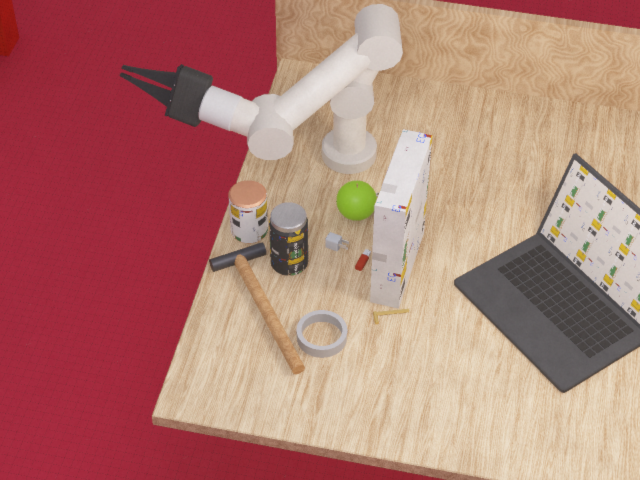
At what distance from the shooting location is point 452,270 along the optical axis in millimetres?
2755

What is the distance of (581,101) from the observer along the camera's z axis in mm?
3076

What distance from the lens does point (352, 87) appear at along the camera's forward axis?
108.67 inches

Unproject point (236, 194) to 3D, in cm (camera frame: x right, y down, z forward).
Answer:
(-16.1, -8.8, 273.7)

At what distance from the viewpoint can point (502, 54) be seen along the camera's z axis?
302.8 cm

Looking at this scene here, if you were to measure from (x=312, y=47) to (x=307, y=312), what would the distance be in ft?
2.356

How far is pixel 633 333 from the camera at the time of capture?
103.82 inches

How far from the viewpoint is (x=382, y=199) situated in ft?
8.228

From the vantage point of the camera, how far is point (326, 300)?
8.867ft

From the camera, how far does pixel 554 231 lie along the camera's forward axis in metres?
2.766

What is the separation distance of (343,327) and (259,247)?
25.4 centimetres

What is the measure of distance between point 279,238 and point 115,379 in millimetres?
891

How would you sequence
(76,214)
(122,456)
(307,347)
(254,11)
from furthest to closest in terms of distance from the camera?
(254,11), (76,214), (122,456), (307,347)

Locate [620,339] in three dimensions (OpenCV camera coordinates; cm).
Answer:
(55.7, 18.5, 262.7)

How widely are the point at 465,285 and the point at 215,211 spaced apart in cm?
118.4

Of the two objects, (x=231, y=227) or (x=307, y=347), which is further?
(x=231, y=227)

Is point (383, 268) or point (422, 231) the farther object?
point (422, 231)
